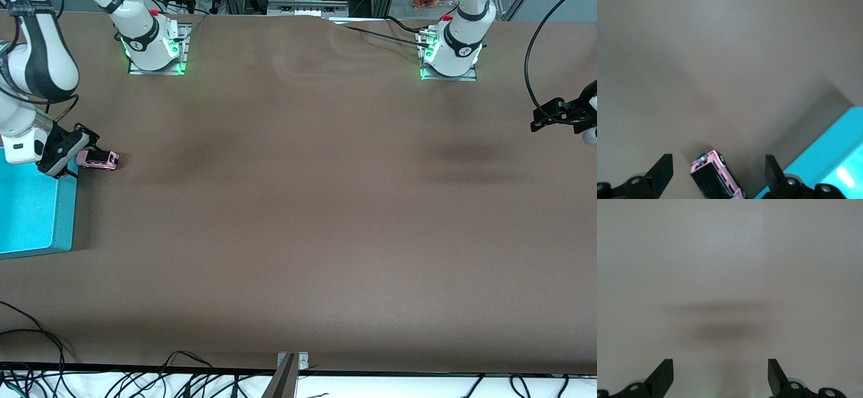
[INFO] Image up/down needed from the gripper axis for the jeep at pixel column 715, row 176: down
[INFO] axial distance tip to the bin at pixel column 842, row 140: 7.2 cm
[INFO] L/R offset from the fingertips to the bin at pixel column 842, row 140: 17.8 cm to the right
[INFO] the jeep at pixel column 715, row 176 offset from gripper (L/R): 1.4 cm to the left
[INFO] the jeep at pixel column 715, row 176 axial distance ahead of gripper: 9.5 cm
